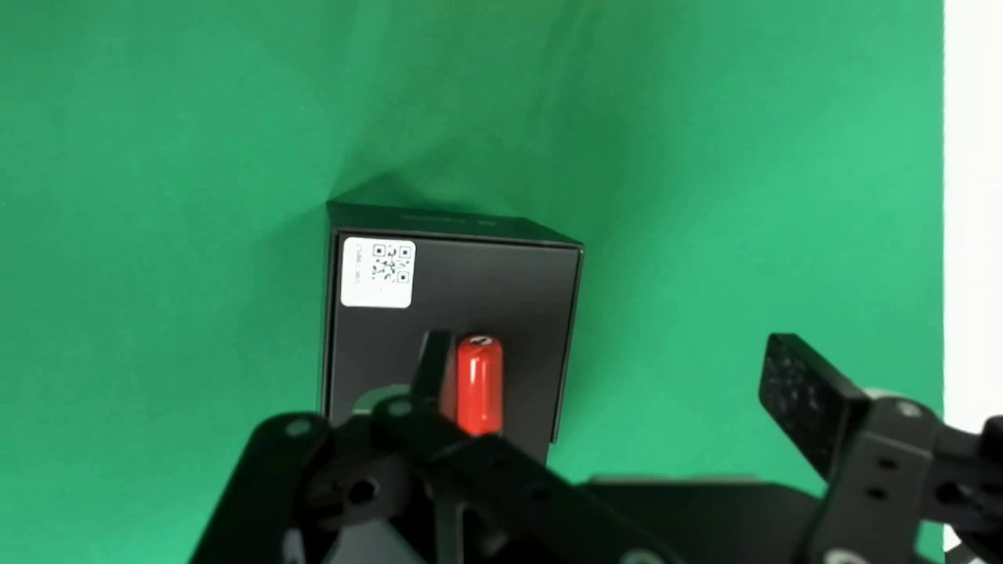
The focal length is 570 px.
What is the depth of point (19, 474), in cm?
25.9
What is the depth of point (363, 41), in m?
0.262
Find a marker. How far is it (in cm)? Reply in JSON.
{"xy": [479, 385], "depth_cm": 22.8}
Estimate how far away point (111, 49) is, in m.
0.232
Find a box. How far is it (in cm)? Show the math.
Position in the image: (501, 285)
Edges: (325, 310), (570, 345)
Size in pixels = √((570 - 325)² + (345 - 310)²) = 247 px
True size ≈ 10.1 cm
Distance = focal length × true size / size in pixels = 570 × 10.1 / 247 = 23.3 cm
